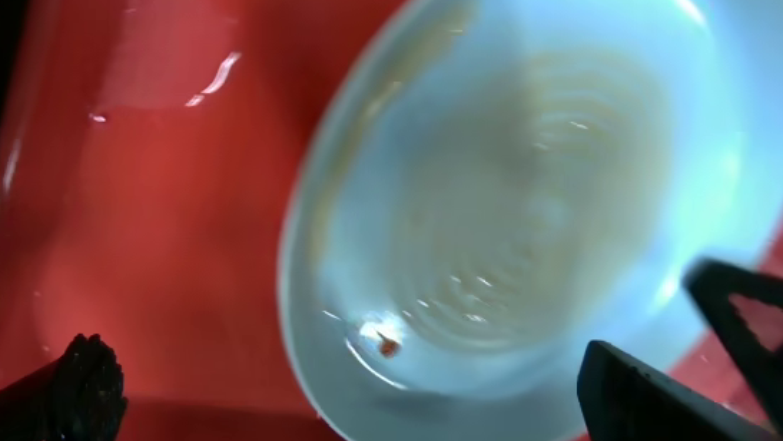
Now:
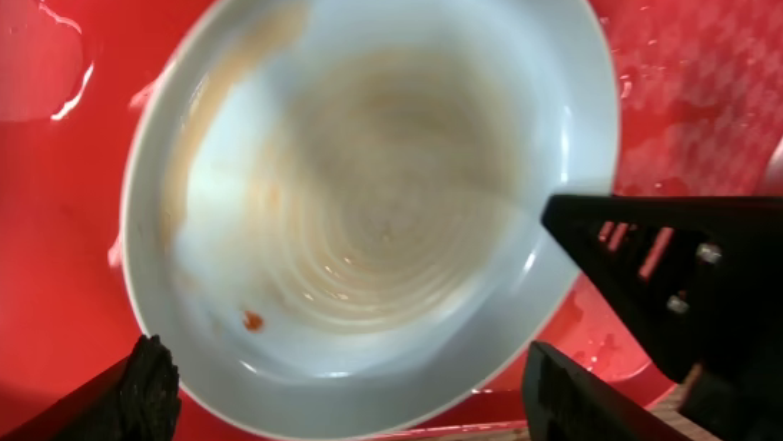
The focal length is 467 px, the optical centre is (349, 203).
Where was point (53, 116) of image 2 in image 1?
[185, 107]
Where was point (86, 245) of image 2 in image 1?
[193, 246]
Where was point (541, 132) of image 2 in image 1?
[670, 174]
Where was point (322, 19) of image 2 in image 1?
[484, 30]
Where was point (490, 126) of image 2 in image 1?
[621, 163]
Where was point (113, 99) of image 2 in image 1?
[250, 94]
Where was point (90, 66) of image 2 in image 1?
[234, 56]
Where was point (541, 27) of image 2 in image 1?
[705, 63]
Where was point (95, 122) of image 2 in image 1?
[226, 117]
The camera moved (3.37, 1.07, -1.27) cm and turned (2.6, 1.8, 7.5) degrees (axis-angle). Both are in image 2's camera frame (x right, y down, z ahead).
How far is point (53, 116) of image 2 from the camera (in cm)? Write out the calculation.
Same point in image 1: (185, 107)
Lens distortion: small
With the camera's turn undone = (185, 107) rotated by (-2.6, -1.8, -7.5) degrees = (160, 151)
Parallax in x = 160 - 53 = 107 px
Pixels from centre = 160 - 349 = -189 px
Depth = (focal length · move right - pixels from centre · move ahead) / parallax = (467 · 3.37 - (-189) · (-1.27)) / 107 = (1573.79 - 240.03) / 107 = 1333.76 / 107 = 12.5 cm
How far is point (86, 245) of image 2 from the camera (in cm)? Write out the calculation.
Same point in image 1: (193, 246)
Lens distortion: small
With the camera's turn undone = (193, 246) rotated by (-2.6, -1.8, -7.5) degrees = (184, 289)
Parallax in x = 184 - 86 = 98 px
Pixels from centre = 184 - 349 = -165 px
Depth = (focal length · move right - pixels from centre · move ahead) / parallax = (467 · 3.37 - (-165) · (-1.27)) / 98 = (1573.79 - 209.55) / 98 = 1364.24 / 98 = 13.9 cm
